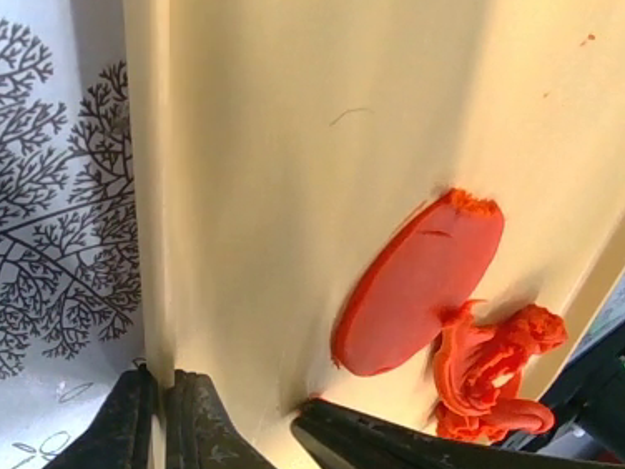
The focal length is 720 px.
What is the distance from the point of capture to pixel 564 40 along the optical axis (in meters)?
0.19

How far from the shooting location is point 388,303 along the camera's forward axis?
7.83 inches

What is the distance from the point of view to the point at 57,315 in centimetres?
11.9

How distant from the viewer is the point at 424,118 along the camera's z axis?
16.3 cm

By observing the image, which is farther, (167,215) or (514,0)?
(514,0)

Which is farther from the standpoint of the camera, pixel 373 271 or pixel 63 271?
pixel 373 271

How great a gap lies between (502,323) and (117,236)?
0.20m

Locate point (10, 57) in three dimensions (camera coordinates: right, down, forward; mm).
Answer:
(-38, -22, 87)

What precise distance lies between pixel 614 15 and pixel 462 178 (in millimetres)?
54

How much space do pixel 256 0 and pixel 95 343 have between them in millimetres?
68

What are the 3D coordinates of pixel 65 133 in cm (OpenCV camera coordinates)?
(-3.5, -1.5, 9.9)

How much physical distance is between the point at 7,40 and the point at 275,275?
0.280 ft

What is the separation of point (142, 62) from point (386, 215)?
9.0 cm

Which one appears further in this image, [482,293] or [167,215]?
[482,293]

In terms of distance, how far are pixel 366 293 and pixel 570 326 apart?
0.18 metres

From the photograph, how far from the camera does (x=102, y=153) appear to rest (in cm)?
10.6

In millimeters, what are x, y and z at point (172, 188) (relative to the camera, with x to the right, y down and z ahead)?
(-24, -8, 119)

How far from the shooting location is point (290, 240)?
0.508 feet

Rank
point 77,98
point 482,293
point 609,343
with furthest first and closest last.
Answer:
1. point 609,343
2. point 482,293
3. point 77,98

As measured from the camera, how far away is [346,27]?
0.419 ft

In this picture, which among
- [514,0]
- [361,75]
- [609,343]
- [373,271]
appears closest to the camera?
[361,75]

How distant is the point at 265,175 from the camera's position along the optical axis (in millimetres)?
136

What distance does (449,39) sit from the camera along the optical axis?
15.2 cm
